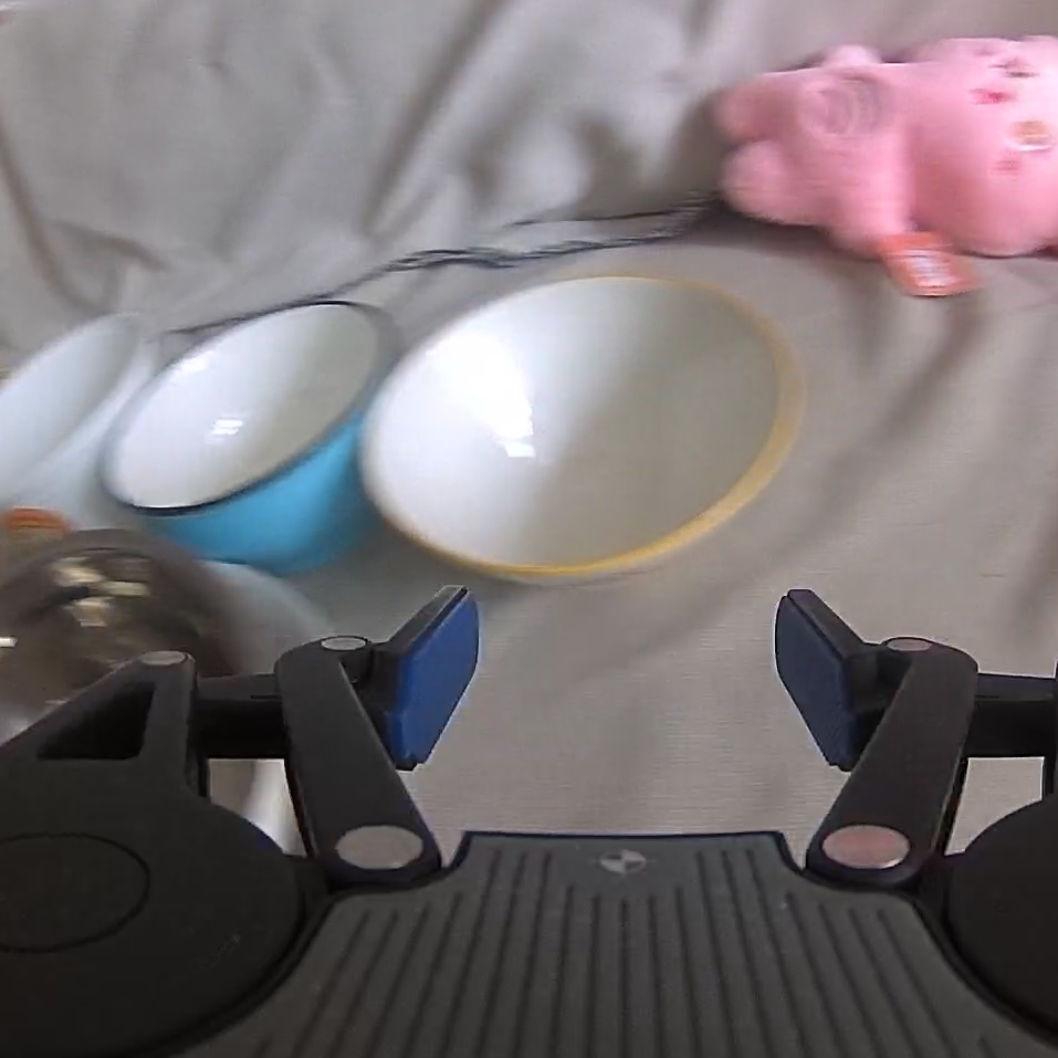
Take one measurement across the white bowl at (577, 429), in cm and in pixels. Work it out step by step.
True span ≈ 15.5 cm
Opposite edges: (364, 472), (798, 386)
Span in the image = √((798 − 364)² + (472 − 386)²) = 442 px
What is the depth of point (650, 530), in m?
0.321
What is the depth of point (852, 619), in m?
0.278
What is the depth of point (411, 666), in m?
0.095
